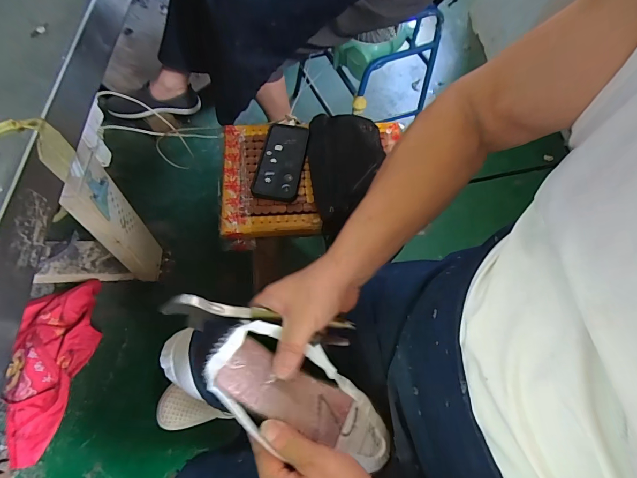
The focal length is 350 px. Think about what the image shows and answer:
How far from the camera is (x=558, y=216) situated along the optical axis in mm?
249

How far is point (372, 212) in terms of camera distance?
0.353 metres

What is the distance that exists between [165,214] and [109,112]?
0.370 metres

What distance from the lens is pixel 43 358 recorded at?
86.8cm

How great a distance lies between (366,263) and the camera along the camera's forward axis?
0.353m

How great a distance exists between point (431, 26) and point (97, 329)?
1248mm

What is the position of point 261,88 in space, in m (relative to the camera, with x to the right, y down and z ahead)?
(-0.157, -0.416, 0.974)

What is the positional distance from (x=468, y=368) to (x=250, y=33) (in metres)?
0.862

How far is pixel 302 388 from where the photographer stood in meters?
0.337

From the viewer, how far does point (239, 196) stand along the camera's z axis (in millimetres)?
618

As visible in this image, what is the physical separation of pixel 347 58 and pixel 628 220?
110.8 centimetres

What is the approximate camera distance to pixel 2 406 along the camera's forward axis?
836mm

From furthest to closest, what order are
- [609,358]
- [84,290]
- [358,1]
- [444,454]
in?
[84,290] > [358,1] > [444,454] > [609,358]

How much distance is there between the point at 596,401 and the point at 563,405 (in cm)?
1.7

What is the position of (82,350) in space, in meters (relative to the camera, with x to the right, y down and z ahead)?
(-0.604, 0.285, 0.902)

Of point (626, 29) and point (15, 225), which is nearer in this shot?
point (626, 29)

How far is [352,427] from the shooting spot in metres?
0.343

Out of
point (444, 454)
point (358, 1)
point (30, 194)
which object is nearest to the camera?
point (444, 454)

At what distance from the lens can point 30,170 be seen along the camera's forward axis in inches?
12.98

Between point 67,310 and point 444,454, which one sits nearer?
point 444,454

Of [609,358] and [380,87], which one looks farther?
[380,87]

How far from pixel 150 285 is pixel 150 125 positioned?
55.9cm

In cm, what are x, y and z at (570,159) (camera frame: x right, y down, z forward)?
(17.4, -5.5, 24.3)
